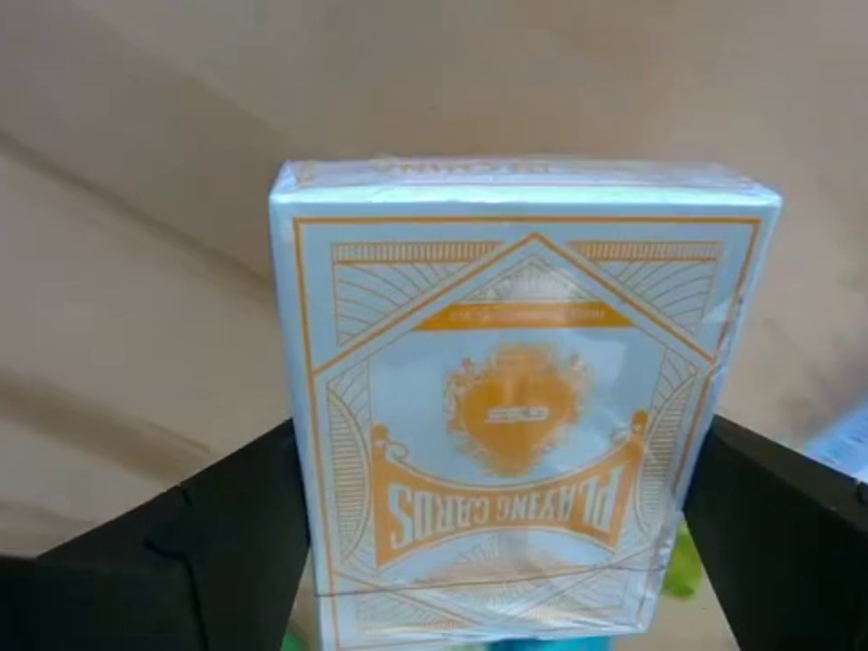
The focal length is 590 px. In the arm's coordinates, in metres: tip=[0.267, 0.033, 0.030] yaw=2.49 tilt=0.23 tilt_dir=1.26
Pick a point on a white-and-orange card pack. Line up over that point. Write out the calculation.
White-and-orange card pack: pixel (518, 389)
Where the gripper would land: (500, 433)
Error right in the picture: about -0.001 m
Error up in the picture: about 0.022 m
Picture right, in the arm's axes = (cos(yaw), sin(yaw)) = (cos(2.49), sin(2.49)) = (-0.795, 0.606)
Picture up, in the arm's axes = (-sin(yaw), cos(yaw)) = (-0.606, -0.795)
Move = error right * picture right + error up * picture up = -0.001 * (-0.795, 0.606) + 0.022 * (-0.606, -0.795) = (-0.013, -0.018) m
Target = tip + move = (0.267, 0.033) + (-0.013, -0.018) = (0.254, 0.015) m
Distance to move = sqrt((-0.013)^2 + (-0.018)^2) = 0.022 m
Lined up already (within 0.02 m)? 0.022 >= 0.02, so no
